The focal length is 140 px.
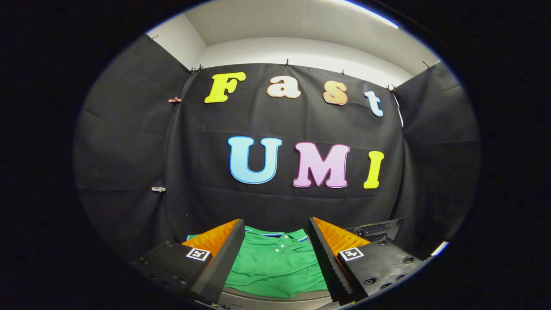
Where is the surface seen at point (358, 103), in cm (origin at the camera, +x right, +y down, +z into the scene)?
(61.9, -48.2, 87.9)

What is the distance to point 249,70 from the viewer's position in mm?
860

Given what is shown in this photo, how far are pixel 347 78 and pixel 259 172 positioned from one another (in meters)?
1.13

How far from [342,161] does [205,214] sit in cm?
99.2

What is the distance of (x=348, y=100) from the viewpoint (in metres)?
0.88

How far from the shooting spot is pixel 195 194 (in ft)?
2.52

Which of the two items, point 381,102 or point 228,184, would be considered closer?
point 228,184

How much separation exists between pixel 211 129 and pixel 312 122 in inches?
25.86

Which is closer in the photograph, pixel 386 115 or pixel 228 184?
pixel 228 184

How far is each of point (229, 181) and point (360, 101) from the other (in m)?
1.17

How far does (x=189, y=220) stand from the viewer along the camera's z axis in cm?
74.2

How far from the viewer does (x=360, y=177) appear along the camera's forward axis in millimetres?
832

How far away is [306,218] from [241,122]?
2.653 feet

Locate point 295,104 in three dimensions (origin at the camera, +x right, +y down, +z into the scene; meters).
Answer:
(0.106, -0.400, 0.853)

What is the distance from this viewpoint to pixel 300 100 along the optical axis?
0.86m

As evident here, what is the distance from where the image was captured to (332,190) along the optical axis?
2.682 feet

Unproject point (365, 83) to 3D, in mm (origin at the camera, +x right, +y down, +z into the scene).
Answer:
(797, -783, 905)

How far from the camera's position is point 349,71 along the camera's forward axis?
91.3cm

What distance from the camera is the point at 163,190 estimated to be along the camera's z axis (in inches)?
26.28

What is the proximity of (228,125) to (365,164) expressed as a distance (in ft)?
3.21
